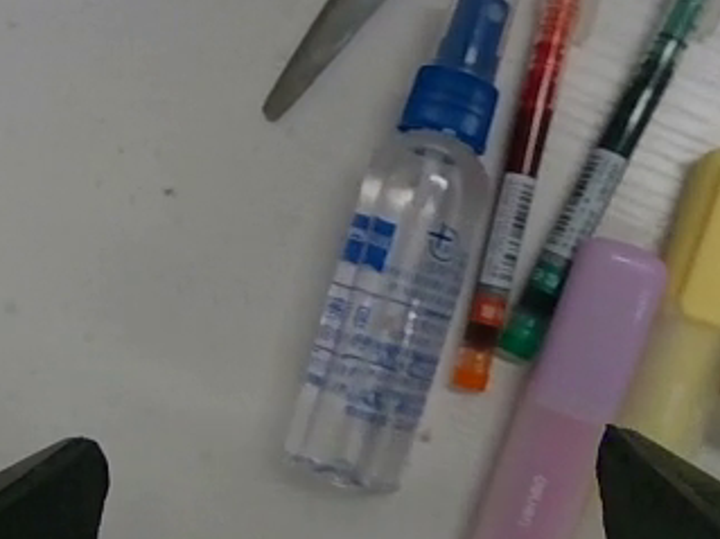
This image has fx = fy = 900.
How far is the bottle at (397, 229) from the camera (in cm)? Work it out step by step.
Physical size ≈ 3.0 cm
Edges: (354, 216), (468, 252)
Size in pixels = sqrt((468 - 354)^2 + (252 - 216)^2) = 120 px
Distance = focal length * physical size / size in pixels = 900 * 3.0 / 120 = 22.5 cm
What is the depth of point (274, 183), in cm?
24.4
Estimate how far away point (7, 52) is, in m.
0.249
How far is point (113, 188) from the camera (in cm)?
24.8
